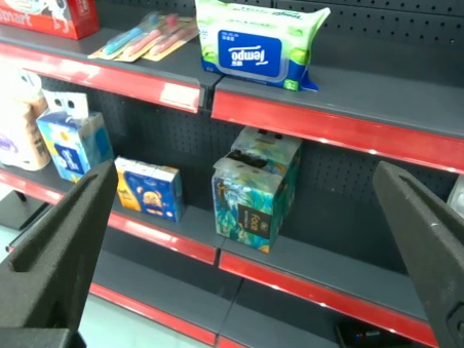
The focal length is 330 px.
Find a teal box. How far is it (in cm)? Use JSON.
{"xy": [75, 138], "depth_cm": 73.9}
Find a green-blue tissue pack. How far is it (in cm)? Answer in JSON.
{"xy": [256, 38], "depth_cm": 43.8}
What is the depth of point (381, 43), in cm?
57.6
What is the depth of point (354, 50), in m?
0.557
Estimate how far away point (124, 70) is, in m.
0.514
